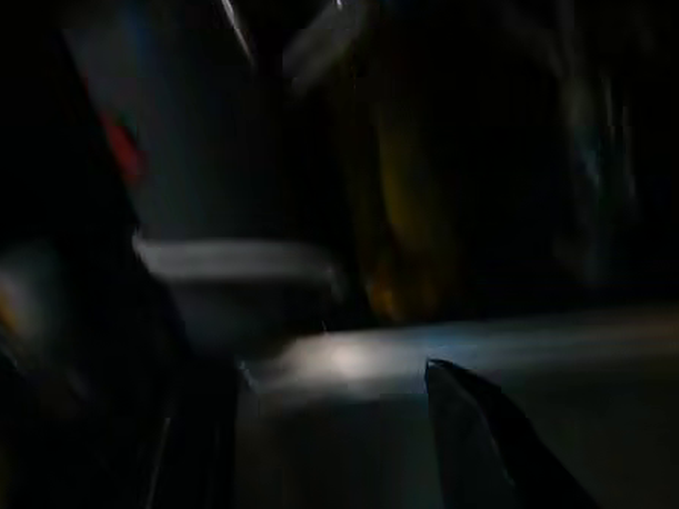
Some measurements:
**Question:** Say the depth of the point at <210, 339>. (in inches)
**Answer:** The point at <210, 339> sits about 16.3 inches away.

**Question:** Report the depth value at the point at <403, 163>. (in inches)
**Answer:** Close to 15.0 inches.

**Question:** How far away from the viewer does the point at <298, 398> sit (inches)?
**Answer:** Looks like 15.1 inches.

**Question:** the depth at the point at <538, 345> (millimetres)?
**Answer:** Depth: 356 millimetres.

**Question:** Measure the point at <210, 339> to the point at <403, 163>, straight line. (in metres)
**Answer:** Approximately 0.173 metres.

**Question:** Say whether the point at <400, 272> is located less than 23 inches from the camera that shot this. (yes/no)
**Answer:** yes

